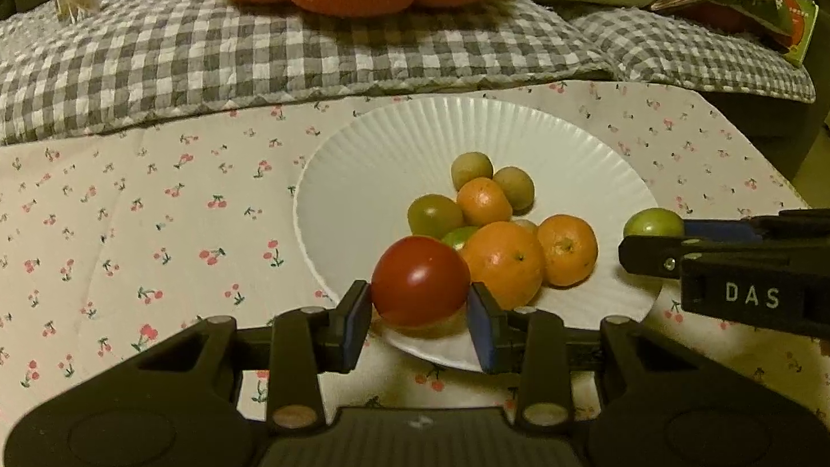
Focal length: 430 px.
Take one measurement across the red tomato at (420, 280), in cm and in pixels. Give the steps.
Physical size: about 3.8 cm
Opposite edges: (408, 335), (431, 237)
Size in the image = sqrt((431 - 408)^2 + (335 - 237)^2) = 101 px
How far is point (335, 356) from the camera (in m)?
0.10
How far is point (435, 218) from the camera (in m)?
0.24
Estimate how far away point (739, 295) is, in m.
0.11
